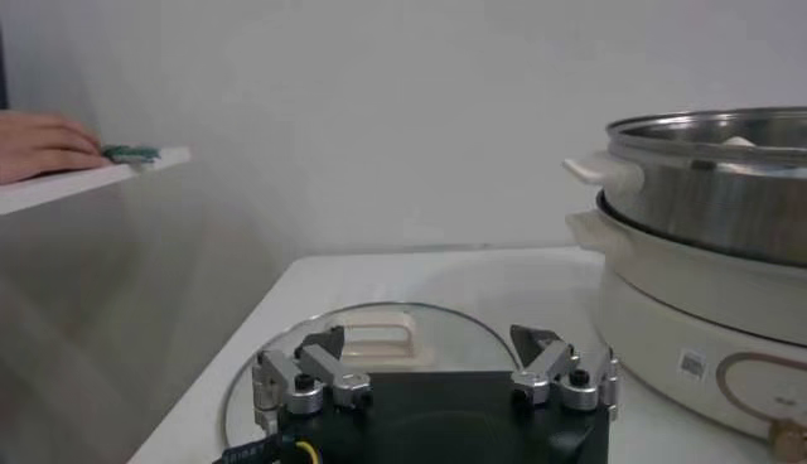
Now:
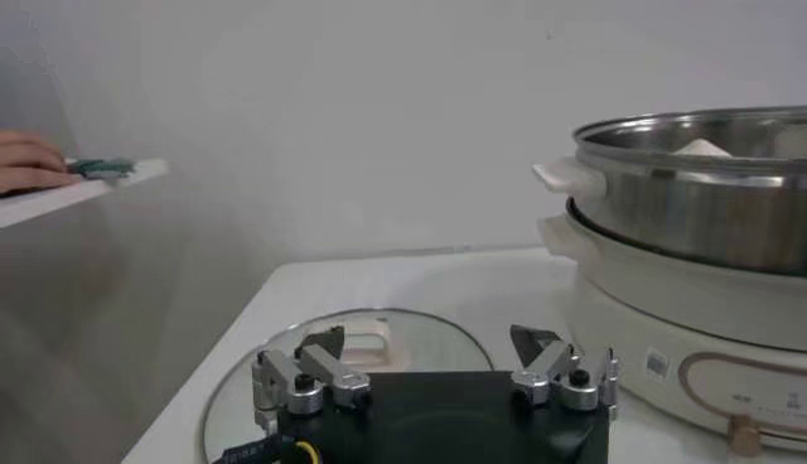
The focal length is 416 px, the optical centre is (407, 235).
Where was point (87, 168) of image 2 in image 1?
[114, 152]
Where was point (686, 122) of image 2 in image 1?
[723, 121]
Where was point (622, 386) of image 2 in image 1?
[653, 387]
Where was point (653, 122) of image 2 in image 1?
[689, 120]
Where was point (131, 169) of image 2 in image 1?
[157, 155]
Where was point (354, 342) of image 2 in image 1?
[376, 334]
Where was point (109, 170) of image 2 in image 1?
[135, 155]
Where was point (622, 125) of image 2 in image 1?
[658, 122]
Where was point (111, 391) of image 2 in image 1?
[126, 379]
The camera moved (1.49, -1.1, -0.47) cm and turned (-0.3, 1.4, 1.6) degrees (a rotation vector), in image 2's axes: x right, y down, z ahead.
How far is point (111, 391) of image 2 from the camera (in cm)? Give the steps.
Same point in image 1: (126, 379)
Lens distortion: small
Without the rotation = (126, 379) rotated by (0.3, -1.4, -1.6) degrees = (116, 387)
Shift in x = 116 - 111 = 5 px, too small to triangulate
Estimated depth ≈ 86.8 cm
